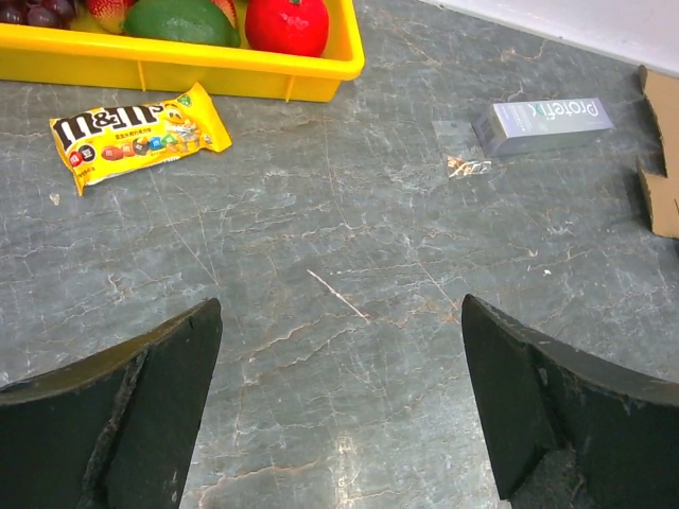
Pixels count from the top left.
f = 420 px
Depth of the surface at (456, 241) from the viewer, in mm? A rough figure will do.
411
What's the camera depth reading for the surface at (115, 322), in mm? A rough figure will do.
297
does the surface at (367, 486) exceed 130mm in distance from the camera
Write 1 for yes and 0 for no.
1
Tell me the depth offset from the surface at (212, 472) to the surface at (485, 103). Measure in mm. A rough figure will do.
207
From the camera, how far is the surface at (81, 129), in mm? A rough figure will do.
306
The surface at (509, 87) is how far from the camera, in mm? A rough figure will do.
515
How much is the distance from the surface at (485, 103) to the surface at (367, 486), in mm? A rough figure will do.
425
